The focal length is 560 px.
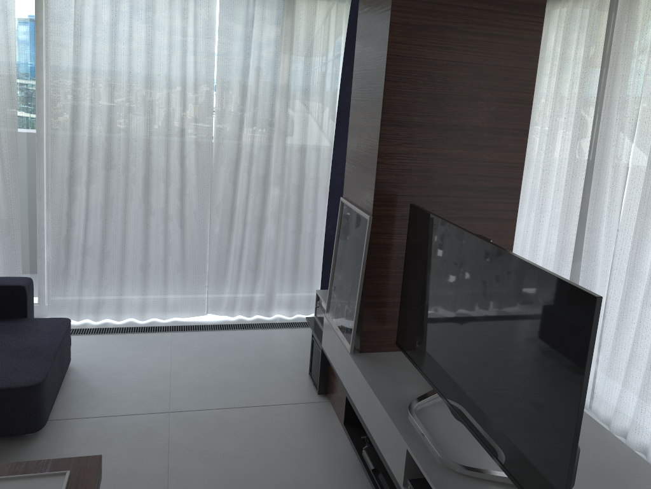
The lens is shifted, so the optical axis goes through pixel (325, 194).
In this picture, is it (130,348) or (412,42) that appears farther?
(130,348)

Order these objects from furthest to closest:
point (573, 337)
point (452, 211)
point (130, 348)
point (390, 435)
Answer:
point (130, 348)
point (452, 211)
point (390, 435)
point (573, 337)

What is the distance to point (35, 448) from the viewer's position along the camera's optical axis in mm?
2674

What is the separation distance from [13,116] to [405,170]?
274cm

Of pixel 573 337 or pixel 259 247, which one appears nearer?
pixel 573 337

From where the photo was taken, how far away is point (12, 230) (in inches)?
154

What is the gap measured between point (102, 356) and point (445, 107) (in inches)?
104

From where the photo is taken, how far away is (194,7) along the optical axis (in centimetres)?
386

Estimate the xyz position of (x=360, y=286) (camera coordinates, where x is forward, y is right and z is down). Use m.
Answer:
(2.73, 0.17, 0.45)

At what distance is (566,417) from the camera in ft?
5.11

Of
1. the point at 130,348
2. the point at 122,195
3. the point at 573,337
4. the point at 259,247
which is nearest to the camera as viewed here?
the point at 573,337

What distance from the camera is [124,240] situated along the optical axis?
13.3ft

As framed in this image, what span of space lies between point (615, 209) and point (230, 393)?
2.46 meters

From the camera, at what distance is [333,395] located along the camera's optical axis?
3227 mm

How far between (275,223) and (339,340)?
1546mm

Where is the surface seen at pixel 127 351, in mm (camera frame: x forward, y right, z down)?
(3719, -1312, 1037)

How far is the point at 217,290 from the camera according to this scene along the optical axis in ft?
14.1

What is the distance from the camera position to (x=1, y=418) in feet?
8.74

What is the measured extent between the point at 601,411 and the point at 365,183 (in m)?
1.96

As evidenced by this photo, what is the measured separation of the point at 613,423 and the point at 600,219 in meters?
1.14

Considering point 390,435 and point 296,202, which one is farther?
point 296,202

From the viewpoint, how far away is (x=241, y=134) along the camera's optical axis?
408 cm

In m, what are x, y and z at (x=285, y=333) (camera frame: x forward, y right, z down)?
(4.18, -0.30, 1.04)
